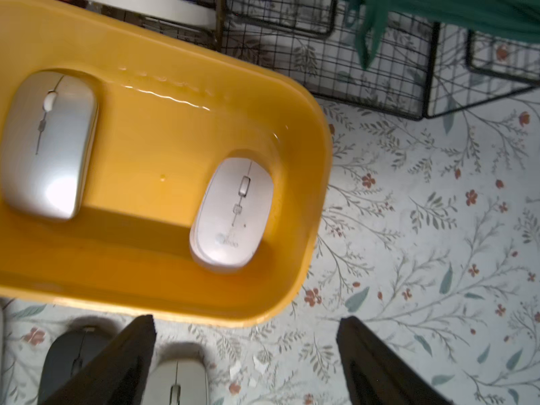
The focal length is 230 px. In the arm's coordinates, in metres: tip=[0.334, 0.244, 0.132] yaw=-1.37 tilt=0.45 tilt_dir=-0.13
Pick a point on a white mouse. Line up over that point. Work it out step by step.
White mouse: pixel (227, 228)
Where the gripper would land: (232, 256)
Gap right in the image ~ -0.004 m
Gap up in the image ~ 0.022 m
Image right, in the arm's axes = (cos(yaw), sin(yaw)) = (cos(-1.37), sin(-1.37)) = (0.199, -0.980)
Image up, in the arm's axes = (-sin(yaw), cos(yaw)) = (0.980, 0.199)
Move = gap right * image right + gap up * image up = -0.004 * (0.199, -0.980) + 0.022 * (0.980, 0.199) = (0.021, 0.008) m
Goal = tip + move = (0.334, 0.244) + (0.021, 0.008) = (0.355, 0.252) m
Distance to move = sqrt(0.021**2 + 0.008**2) = 0.022 m
Lined up already (within 0.02 m)? 0.022 >= 0.02, so no
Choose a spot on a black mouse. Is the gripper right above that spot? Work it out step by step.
Black mouse: pixel (79, 345)
Where the gripper would land: (232, 256)
Gap right in the image ~ -0.130 m
Gap up in the image ~ -0.072 m
Image right, in the arm's axes = (cos(yaw), sin(yaw)) = (cos(-1.37), sin(-1.37)) = (0.199, -0.980)
Image up, in the arm's axes = (-sin(yaw), cos(yaw)) = (0.980, 0.199)
Move = gap right * image right + gap up * image up = -0.130 * (0.199, -0.980) + (-0.072) * (0.980, 0.199) = (-0.096, 0.113) m
Goal = tip + move = (0.334, 0.244) + (-0.096, 0.113) = (0.238, 0.357) m
Distance to move = sqrt((-0.096)**2 + 0.113**2) = 0.148 m
Lined up (within 0.02 m)? 0.148 >= 0.02, so no
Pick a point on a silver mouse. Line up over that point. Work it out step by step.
Silver mouse: pixel (45, 148)
Where the gripper would land: (232, 256)
Gap right in the image ~ -0.138 m
Gap up in the image ~ 0.082 m
Image right, in the arm's axes = (cos(yaw), sin(yaw)) = (cos(-1.37), sin(-1.37)) = (0.199, -0.980)
Image up, in the arm's axes = (-sin(yaw), cos(yaw)) = (0.980, 0.199)
Move = gap right * image right + gap up * image up = -0.138 * (0.199, -0.980) + 0.082 * (0.980, 0.199) = (0.053, 0.152) m
Goal = tip + move = (0.334, 0.244) + (0.053, 0.152) = (0.387, 0.396) m
Distance to move = sqrt(0.053**2 + 0.152**2) = 0.161 m
Lined up already (within 0.02 m)? 0.161 >= 0.02, so no
